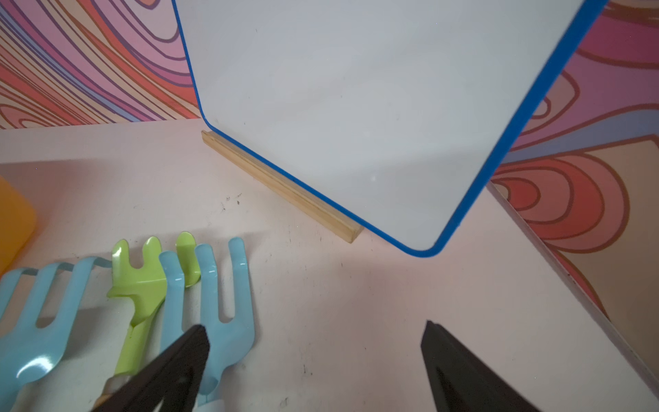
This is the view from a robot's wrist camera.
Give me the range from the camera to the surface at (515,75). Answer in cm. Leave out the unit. 9.5
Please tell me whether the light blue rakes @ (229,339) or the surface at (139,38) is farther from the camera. surface at (139,38)
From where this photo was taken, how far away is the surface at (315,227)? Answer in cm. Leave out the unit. 24.4
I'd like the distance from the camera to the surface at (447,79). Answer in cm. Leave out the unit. 11.1
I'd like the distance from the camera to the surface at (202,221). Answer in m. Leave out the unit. 0.246
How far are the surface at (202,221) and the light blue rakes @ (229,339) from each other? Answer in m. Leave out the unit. 0.123
